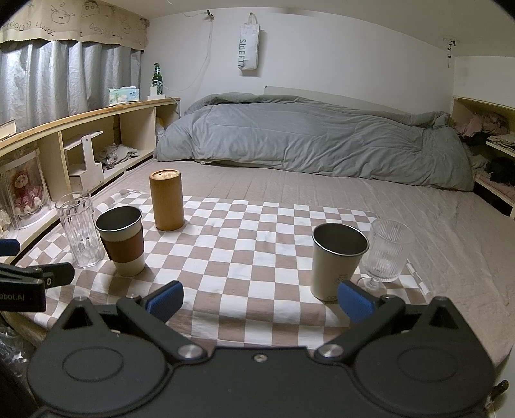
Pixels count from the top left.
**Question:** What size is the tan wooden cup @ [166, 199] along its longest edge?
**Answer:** 5.3 inches

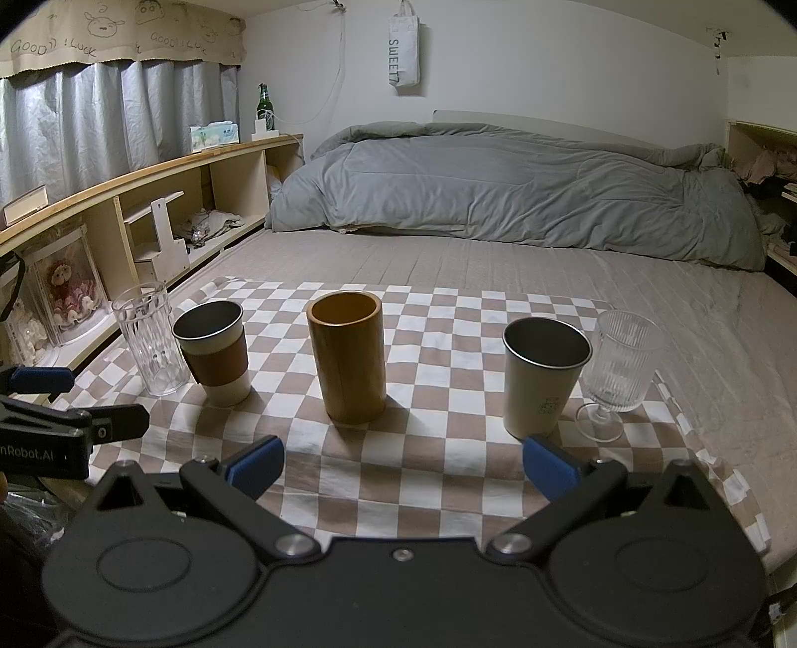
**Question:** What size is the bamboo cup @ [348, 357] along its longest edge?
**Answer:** 5.5 inches

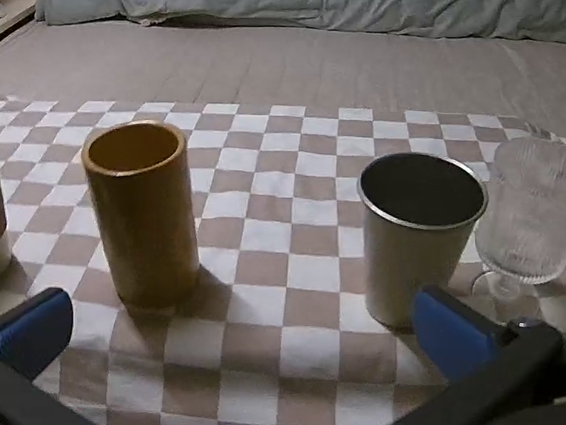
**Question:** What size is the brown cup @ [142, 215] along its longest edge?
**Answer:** 5.4 inches

